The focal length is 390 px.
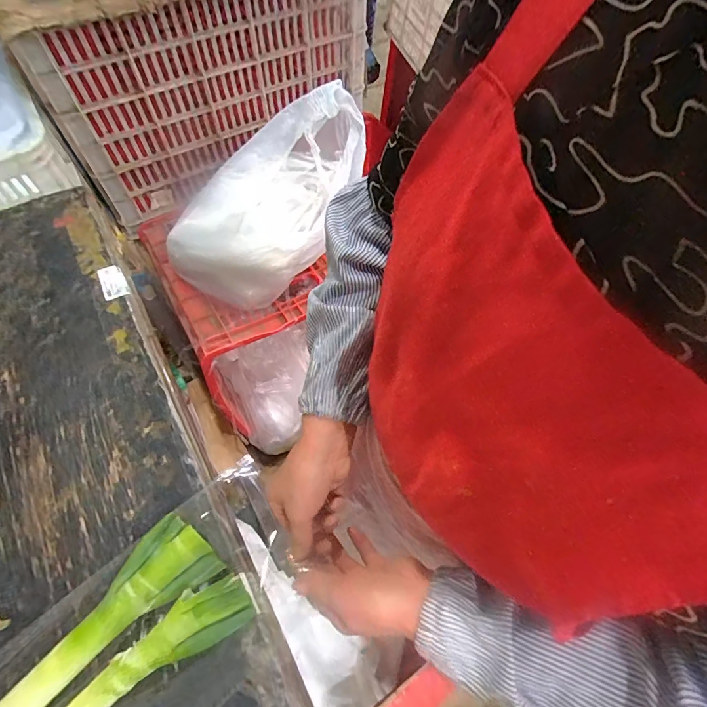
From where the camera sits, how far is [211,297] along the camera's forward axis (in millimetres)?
781

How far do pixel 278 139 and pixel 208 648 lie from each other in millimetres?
804

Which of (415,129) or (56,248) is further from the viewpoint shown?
(56,248)

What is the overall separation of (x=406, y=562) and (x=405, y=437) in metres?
0.14

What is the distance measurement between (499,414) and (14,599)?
478 mm

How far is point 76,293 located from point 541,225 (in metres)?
0.60

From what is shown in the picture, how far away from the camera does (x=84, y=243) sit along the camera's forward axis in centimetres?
58.3

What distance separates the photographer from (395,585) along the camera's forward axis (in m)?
0.32

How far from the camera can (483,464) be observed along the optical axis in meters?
0.21

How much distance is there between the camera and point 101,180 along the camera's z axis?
77.6 cm

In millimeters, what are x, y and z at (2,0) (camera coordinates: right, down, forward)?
(-483, -485, 541)

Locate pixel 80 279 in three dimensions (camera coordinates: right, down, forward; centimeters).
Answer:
(-38.7, -10.6, 55.8)

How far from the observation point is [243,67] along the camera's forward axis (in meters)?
0.77

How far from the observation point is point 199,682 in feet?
1.11

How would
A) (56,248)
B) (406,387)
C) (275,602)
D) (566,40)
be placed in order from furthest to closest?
(275,602)
(56,248)
(406,387)
(566,40)

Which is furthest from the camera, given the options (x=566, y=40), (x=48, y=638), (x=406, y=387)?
(x=48, y=638)

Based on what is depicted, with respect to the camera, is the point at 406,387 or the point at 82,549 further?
the point at 82,549

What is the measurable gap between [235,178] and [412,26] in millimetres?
957

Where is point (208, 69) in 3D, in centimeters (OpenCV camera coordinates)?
(-27.8, -54.7, 75.6)

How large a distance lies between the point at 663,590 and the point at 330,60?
3.388 ft

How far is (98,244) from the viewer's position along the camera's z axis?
1.913 ft

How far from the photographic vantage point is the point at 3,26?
1.772 ft

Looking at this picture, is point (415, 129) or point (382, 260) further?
point (382, 260)
